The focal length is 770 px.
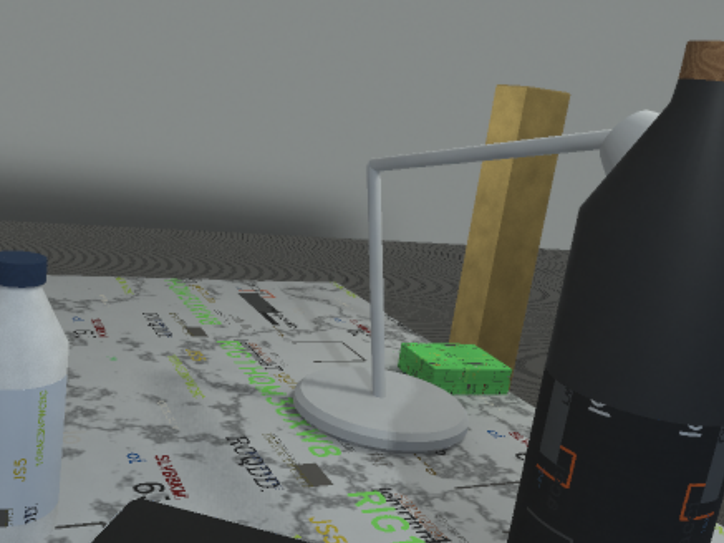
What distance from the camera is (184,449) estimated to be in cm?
56.7

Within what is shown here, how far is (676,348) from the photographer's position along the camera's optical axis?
13.01 inches

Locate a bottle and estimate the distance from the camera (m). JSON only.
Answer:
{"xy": [643, 404], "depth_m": 0.338}

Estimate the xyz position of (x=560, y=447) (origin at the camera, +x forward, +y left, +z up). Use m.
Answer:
(0.362, -0.089, -0.080)

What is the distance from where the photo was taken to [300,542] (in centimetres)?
46.2

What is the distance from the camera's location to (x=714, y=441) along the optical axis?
1.125ft

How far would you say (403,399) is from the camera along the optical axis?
688mm

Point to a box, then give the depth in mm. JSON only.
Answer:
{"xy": [456, 368], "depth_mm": 765}

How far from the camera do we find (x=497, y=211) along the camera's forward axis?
6.853ft

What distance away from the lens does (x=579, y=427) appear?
0.354 m

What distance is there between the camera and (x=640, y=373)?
33.6cm
